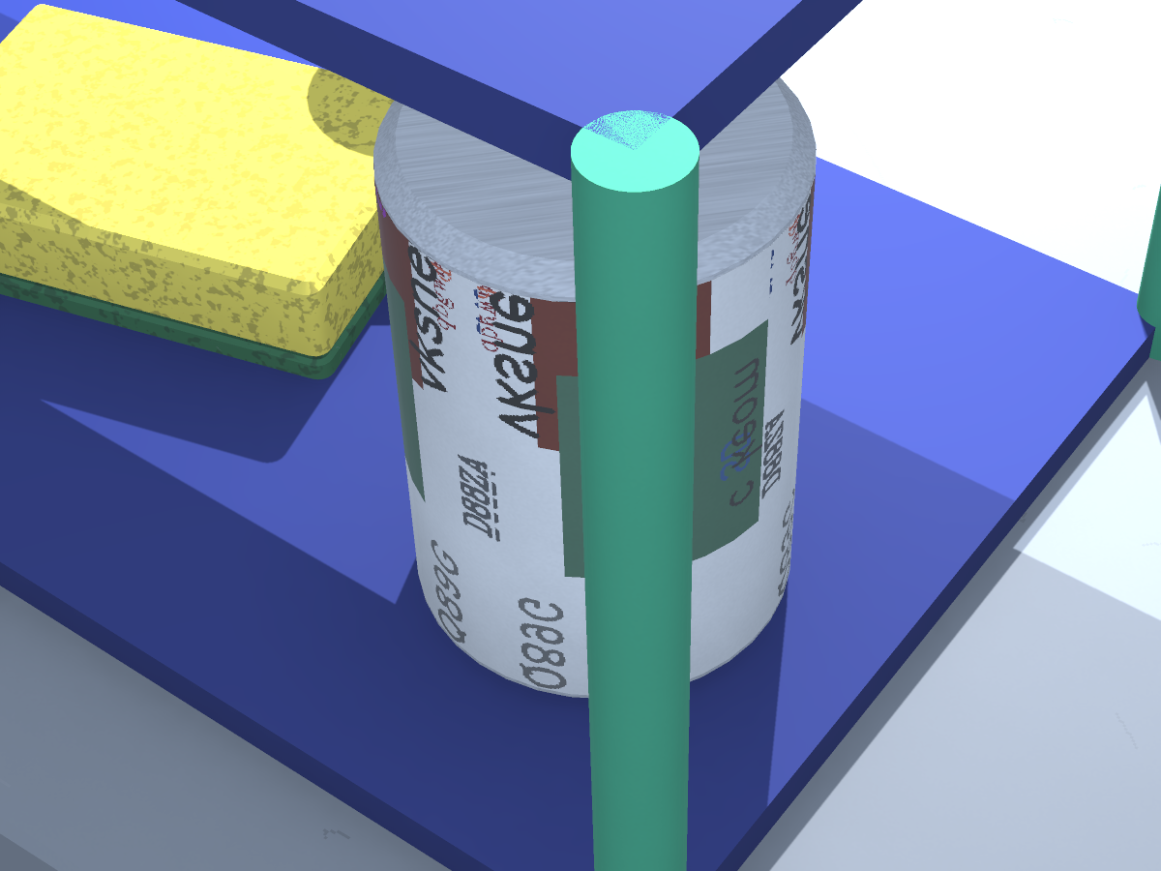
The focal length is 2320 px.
1. Camera distance of pixel (26, 457)?
[a] 48.8 cm
[b] 96.7 cm
[c] 68.7 cm
a
2. What is the distance between the sponge at pixel (189, 190) and pixel (317, 273), measured point to point?
[a] 4.1 cm
[b] 7.2 cm
a
3. Which is farther from the spot the photo was taken from, the sponge at pixel (189, 190) or pixel (504, 145)?
[a] the sponge at pixel (189, 190)
[b] pixel (504, 145)
a
